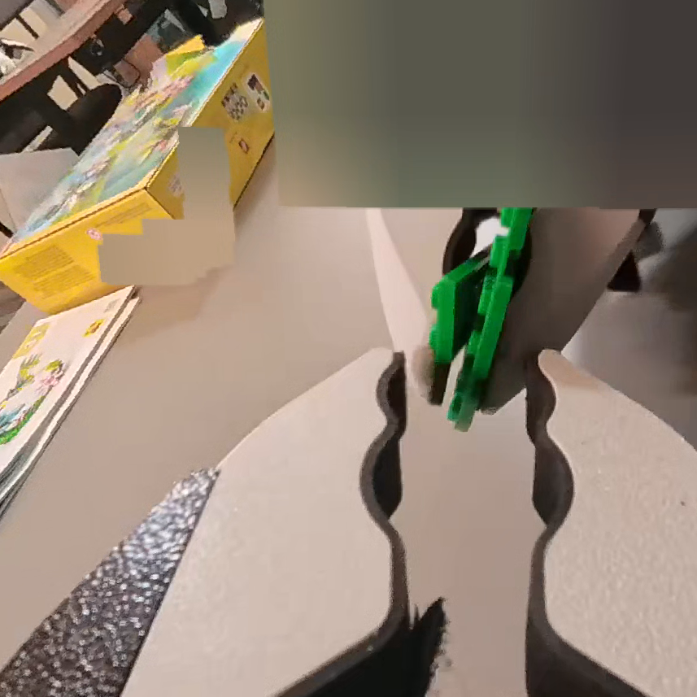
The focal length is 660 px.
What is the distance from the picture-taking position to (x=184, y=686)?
0.067 meters

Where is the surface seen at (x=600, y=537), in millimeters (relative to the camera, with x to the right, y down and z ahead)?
(32, 24, 77)

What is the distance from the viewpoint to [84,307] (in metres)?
0.579

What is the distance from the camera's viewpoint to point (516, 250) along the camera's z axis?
0.121 metres

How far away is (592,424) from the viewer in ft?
0.322

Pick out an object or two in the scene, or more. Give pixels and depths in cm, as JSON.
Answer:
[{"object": "green plates", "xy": [480, 325], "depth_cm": 12.8}, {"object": "yellow box", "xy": [141, 190], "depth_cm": 48.9}, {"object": "instruction booklet", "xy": [6, 419], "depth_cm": 50.5}]

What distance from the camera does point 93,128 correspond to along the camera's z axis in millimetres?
2859

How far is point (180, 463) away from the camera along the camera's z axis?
346 millimetres

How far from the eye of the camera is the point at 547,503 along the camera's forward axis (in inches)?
3.95

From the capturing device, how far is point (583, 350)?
23.5cm
